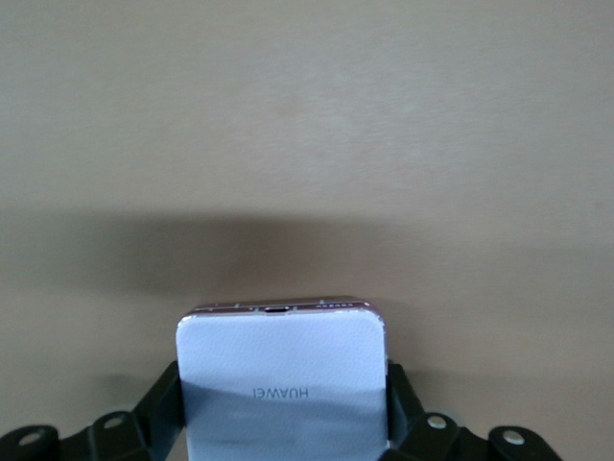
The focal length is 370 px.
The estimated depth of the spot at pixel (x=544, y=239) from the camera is 5.6 inches.
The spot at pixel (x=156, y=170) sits 5.2 inches from the camera.
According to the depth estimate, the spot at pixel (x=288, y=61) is 5.1 inches from the camera.
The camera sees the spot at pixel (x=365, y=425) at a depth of 4.9 inches.
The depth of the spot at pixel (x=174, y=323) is 5.6 inches.
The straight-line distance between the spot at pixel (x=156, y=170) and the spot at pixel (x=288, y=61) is 2.4 inches.
